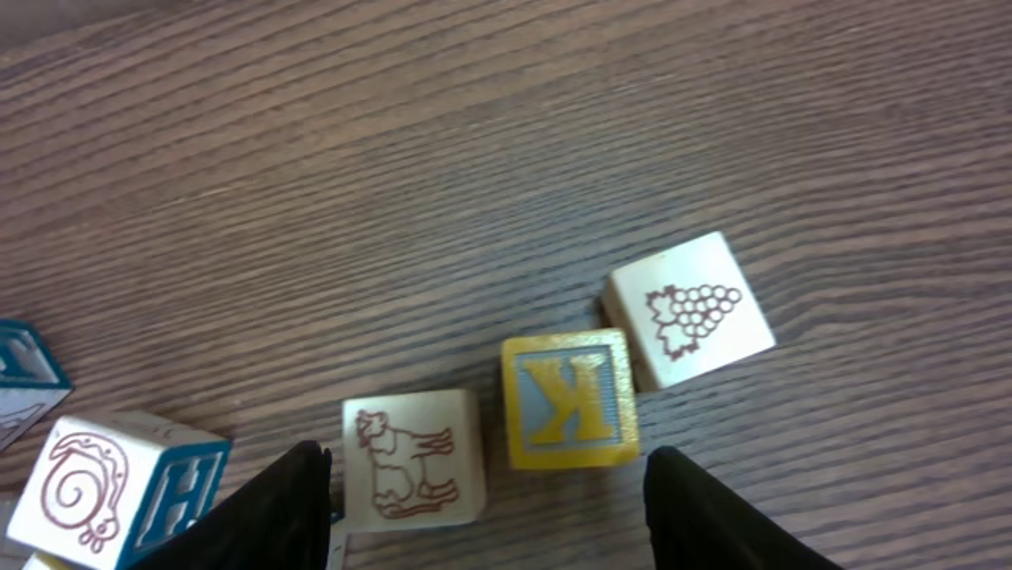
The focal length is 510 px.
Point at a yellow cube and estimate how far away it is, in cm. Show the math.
Pixel: (570, 401)
Endpoints: (564, 333), (576, 468)
Size in the image = √((576 - 564)² + (468 - 333)²) = 136 px
Physical size ≈ 3.0 cm
Depth = focal length × physical size / size in the image = 510 × 3.0 / 136 = 11.2 cm
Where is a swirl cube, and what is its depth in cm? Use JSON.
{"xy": [79, 482], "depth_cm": 12.4}
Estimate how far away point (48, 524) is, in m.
0.122
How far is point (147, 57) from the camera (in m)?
0.190
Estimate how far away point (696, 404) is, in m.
0.145
